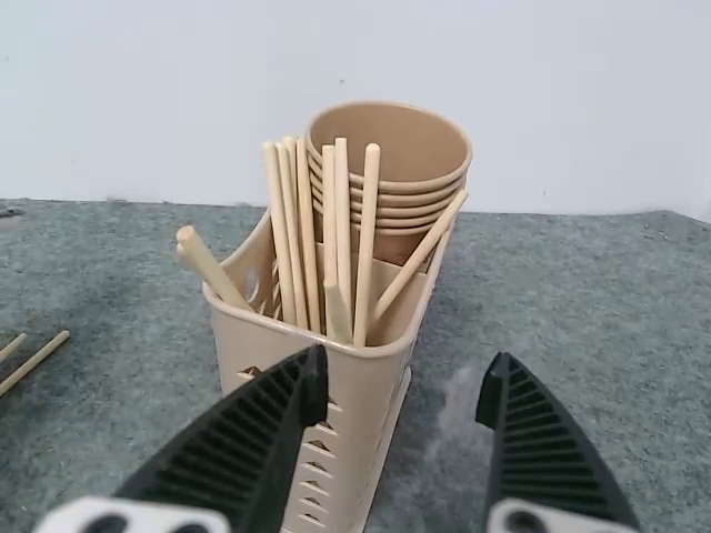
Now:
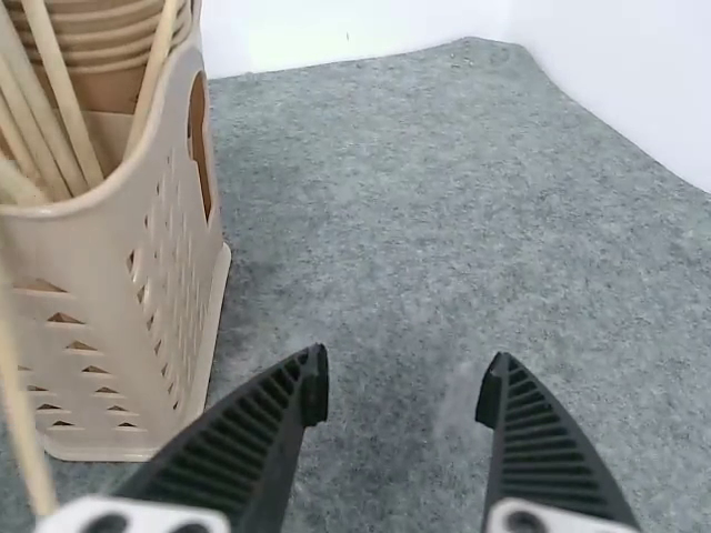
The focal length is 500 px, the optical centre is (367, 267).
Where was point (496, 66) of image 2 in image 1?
[693, 244]
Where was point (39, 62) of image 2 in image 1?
[357, 224]
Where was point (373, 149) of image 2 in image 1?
[555, 304]
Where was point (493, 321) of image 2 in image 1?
[667, 521]
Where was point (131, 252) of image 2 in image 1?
[391, 386]
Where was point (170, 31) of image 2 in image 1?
[451, 216]
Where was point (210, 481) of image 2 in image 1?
on the gripper
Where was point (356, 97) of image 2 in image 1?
[543, 249]
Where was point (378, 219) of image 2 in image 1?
[553, 376]
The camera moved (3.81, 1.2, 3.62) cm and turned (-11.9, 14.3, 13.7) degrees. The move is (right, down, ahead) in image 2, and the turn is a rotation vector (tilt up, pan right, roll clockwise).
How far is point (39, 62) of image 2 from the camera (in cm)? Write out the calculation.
Match in image 1: (357, 224)
Lens distortion: small
Without the rotation = (357, 224) rotated by (11.9, -14.3, -13.7) degrees = (202, 132)
Parallax in x = 202 - 39 = 163 px
Pixels from centre = 202 - 367 = -165 px
Depth = (focal length · move right - pixels from centre · move ahead) / parallax = (500 · 3.81 - (-165) · 3.62) / 163 = (1905 - (-597.3)) / 163 = 2502.3 / 163 = 15.4 cm
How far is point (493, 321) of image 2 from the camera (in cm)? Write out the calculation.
Match in image 1: (667, 521)
Lens distortion: small
Without the rotation = (667, 521) rotated by (11.9, -14.3, -13.7) degrees = (535, 332)
Parallax in x = 535 - 493 = 42 px
Pixels from centre = 535 - 367 = 168 px
Depth = (focal length · move right - pixels from centre · move ahead) / parallax = (500 · 3.81 - 168 · 3.62) / 42 = (1905 - 608.16) / 42 = 1296.84 / 42 = 30.9 cm
